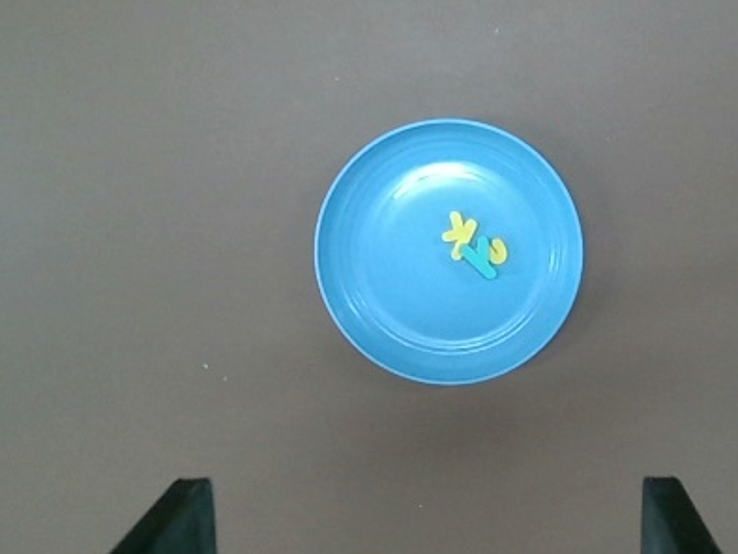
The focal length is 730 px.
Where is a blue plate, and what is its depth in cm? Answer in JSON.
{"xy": [396, 294], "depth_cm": 55.5}
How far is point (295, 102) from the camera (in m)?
0.550
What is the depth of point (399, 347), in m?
0.551
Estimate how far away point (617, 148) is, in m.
0.553
